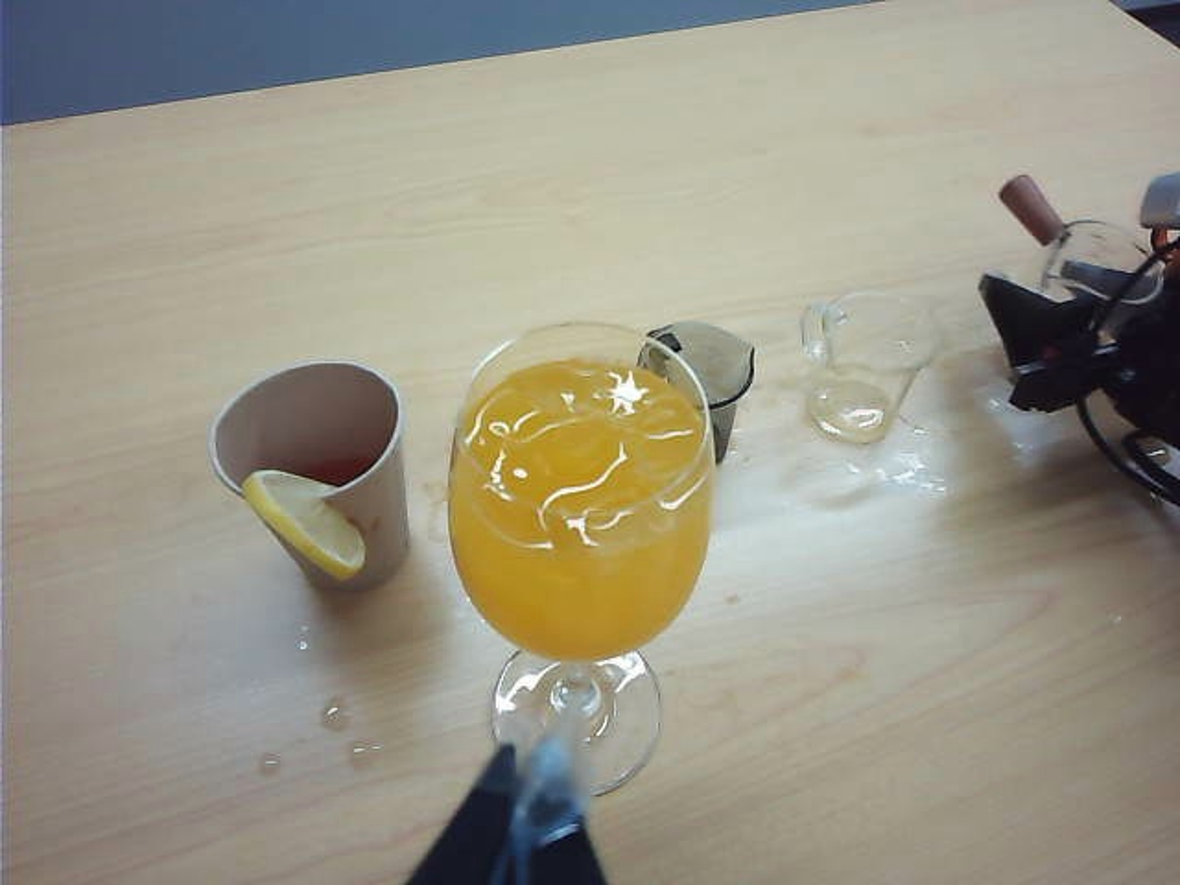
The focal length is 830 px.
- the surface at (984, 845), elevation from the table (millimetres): 0
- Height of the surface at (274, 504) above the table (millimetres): 107
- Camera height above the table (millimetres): 361
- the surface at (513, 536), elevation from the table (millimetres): 179
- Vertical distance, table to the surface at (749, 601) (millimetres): 0
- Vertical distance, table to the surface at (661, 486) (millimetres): 186
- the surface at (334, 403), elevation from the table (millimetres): 73
